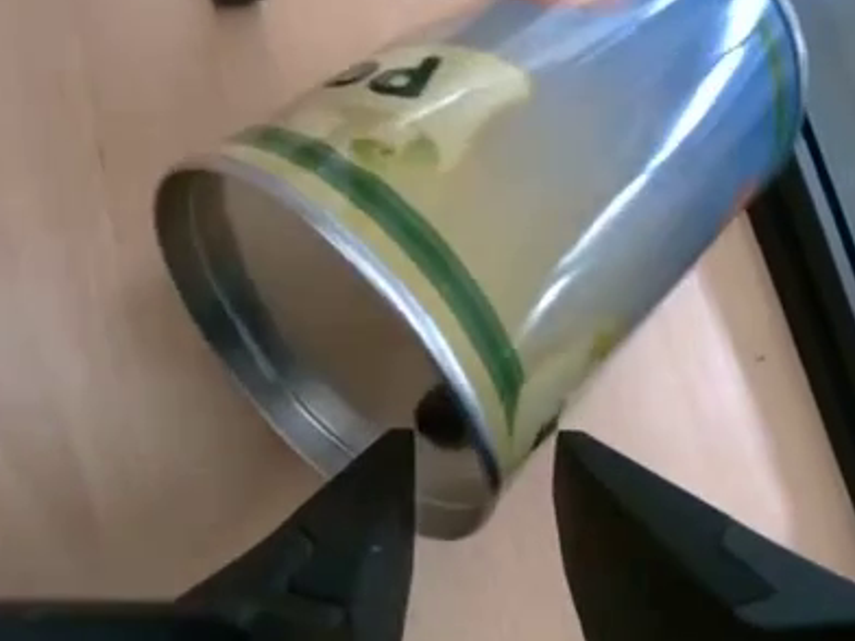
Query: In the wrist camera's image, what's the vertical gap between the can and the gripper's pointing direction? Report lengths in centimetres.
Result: up 3.9 cm
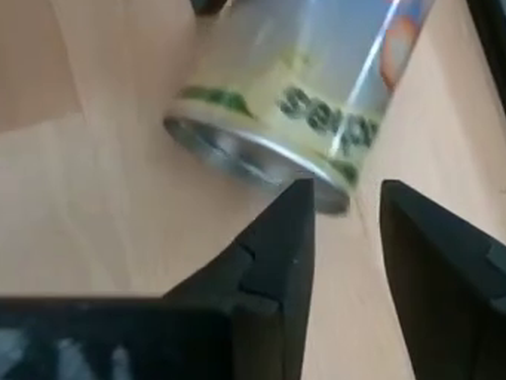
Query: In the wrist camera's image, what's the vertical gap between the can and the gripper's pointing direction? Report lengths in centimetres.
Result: up 1.5 cm
